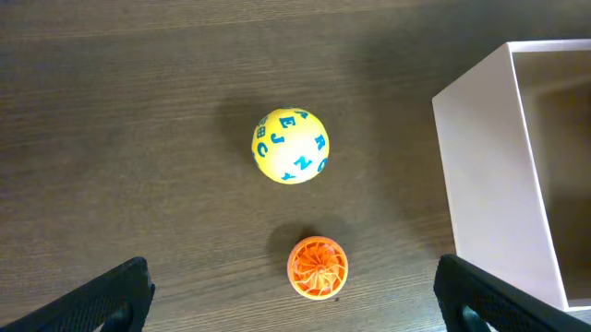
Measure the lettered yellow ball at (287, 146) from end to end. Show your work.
Actual size ~ 6.2 cm
Edges: (257, 162), (324, 128)
Apparent size = sqrt((324 - 257)**2 + (162 - 128)**2) = 75 px
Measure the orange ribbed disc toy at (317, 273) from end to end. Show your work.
Actual size ~ 5.1 cm
Edges: (317, 236), (317, 299)
Apparent size = 299 - 236 = 63 px
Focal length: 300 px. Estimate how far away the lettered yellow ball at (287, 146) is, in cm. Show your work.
Depth = focal length * actual size / apparent size = 300 * 6.2 / 75 = 24.8 cm
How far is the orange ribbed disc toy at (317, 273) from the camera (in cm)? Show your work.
Depth = focal length * actual size / apparent size = 300 * 5.1 / 63 = 24.3 cm
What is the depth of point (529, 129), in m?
0.32
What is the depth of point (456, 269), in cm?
8.4
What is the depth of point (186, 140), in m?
0.29
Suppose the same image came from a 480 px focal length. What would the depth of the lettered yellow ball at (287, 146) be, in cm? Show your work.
Depth = focal length * actual size / apparent size = 480 * 6.2 / 75 = 39.7 cm
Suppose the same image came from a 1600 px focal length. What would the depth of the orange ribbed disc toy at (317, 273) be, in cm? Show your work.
Depth = focal length * actual size / apparent size = 1600 * 5.1 / 63 = 129.5 cm
